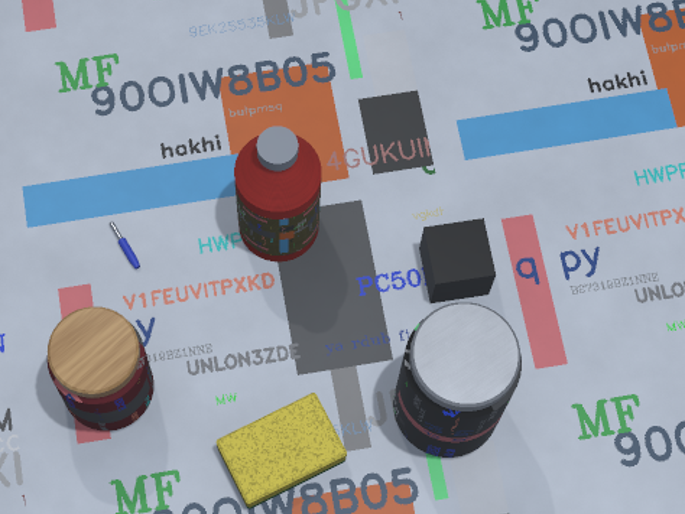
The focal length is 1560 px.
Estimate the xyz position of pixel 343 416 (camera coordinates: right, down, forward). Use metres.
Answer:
(0.001, 0.125, 1.221)

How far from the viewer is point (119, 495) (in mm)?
1194

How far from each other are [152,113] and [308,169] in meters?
0.208

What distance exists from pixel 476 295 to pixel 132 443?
0.978 feet

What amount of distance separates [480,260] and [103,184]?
1.042 feet

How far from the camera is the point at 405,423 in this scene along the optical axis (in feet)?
3.878

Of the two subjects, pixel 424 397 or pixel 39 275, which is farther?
pixel 39 275

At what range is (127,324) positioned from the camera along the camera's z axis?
3.704 feet

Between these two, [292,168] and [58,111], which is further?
[58,111]

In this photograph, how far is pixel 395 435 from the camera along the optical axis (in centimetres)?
121.7

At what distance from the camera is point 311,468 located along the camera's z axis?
1181 mm

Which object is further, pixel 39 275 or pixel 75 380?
pixel 39 275

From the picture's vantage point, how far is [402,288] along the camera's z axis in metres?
1.259

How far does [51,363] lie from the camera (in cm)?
111.7

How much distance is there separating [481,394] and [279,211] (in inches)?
8.27

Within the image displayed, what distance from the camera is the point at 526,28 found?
134.4 centimetres

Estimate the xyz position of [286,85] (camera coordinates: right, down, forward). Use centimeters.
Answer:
(-4.7, -14.5, 131.8)

